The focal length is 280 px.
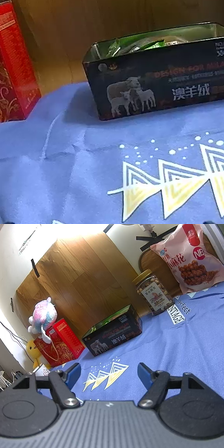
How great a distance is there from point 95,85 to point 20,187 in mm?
154

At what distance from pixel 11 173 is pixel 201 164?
210 millimetres

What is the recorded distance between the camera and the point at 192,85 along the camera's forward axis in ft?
1.143

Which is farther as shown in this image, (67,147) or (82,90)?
(82,90)

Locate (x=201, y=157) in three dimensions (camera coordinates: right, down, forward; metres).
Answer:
(0.086, 0.042, 0.260)

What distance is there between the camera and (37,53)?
1.731 feet

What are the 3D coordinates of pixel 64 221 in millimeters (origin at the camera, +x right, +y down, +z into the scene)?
(-41, 94, 231)

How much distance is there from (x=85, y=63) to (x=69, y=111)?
0.100 m

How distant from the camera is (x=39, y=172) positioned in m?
0.300

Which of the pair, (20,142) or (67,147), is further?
(20,142)

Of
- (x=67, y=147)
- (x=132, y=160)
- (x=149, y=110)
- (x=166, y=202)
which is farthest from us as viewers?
(x=149, y=110)

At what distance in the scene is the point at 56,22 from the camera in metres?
0.500

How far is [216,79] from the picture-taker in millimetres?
342

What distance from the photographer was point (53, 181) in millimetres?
281

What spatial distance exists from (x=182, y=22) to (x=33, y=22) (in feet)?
0.895

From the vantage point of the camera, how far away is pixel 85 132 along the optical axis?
0.344m

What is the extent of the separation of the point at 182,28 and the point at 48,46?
24.7cm

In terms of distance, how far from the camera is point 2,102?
1.445 feet

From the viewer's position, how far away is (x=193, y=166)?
0.832 ft

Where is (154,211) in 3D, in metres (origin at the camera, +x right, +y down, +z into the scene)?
(0.035, 0.080, 0.218)

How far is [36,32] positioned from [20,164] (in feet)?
0.946

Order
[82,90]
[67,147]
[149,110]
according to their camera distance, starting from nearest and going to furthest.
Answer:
1. [67,147]
2. [149,110]
3. [82,90]

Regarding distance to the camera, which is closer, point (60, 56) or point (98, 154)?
point (98, 154)
